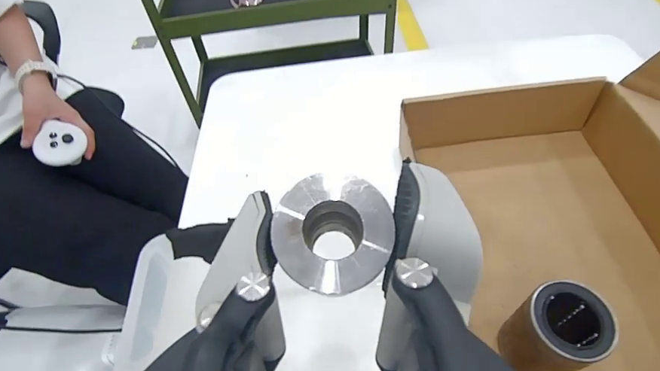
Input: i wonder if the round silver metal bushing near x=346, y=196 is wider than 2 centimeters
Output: yes
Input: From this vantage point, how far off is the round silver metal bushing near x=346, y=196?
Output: approx. 11.3 centimeters
